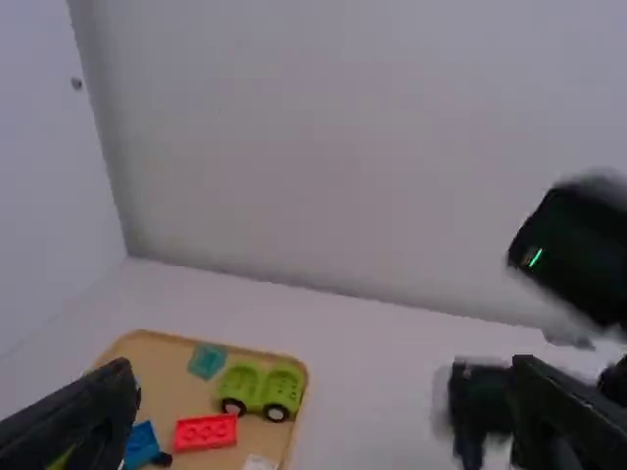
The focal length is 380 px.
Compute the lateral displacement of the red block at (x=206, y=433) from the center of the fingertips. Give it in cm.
12.2 cm to the left
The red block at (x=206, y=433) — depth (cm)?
40.0 cm
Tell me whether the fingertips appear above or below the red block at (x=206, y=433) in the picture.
above
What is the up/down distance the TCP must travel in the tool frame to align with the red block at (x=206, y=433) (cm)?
28.7 cm down
